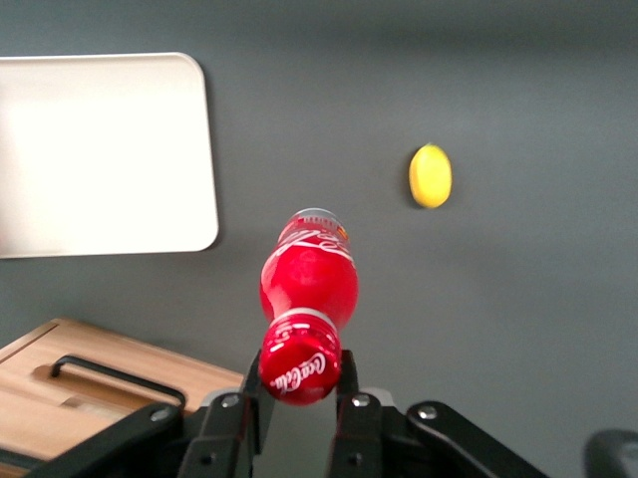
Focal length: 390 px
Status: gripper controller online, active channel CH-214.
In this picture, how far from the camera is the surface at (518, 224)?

0.571 metres.

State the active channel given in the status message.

The active channel is CH-214.

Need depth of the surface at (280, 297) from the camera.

Somewhere near 0.165 metres.

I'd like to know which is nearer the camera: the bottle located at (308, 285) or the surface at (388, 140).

I'd say the bottle located at (308, 285).

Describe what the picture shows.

A black gripper is at a red Coca-Cola bottle above a grey surface, with a pale rectangular tray, a small yellow oval object and a wooden item with a black handle nearby.

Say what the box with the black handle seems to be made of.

It seems to be made of light-coloured wood.

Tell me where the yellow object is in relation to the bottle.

The yellow object is on the grey surface, above and to the right of the bottle.

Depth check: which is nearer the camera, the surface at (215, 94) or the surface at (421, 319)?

It's the surface at (215, 94).

